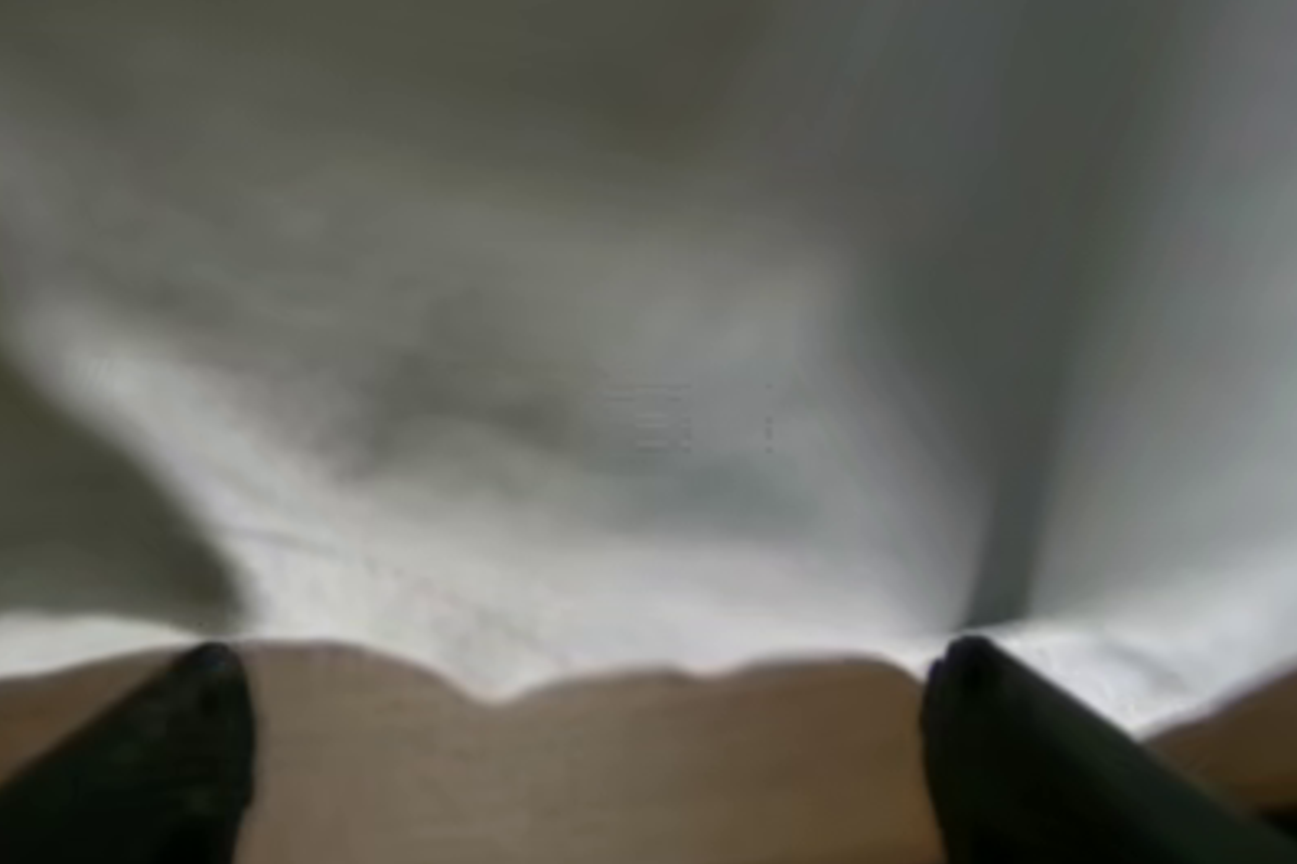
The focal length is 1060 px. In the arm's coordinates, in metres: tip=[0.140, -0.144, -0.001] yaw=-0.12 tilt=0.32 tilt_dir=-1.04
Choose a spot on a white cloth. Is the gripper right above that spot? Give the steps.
White cloth: pixel (558, 207)
Spot straight below the gripper: (555, 568)
Gap right in the picture ≈ 0.002 m
Gap up in the picture ≈ 0.044 m
Picture right, in the arm's axes = (cos(yaw), sin(yaw)) = (cos(-0.12), sin(-0.12)) = (0.993, -0.120)
Picture up, in the arm's axes = (-sin(yaw), cos(yaw)) = (0.120, 0.993)
Move = gap right × picture right + gap up × picture up = 0.002 × (0.993, -0.120) + 0.044 × (0.120, 0.993) = (0.007, 0.043) m
Goal = tip + move = (0.140, -0.144) + (0.007, 0.043) = (0.147, -0.101) m
Distance to move = √(0.007² + 0.043²) = 0.044 m
Lined up (within 0.02 m)? 0.044 ≥ 0.02, so no
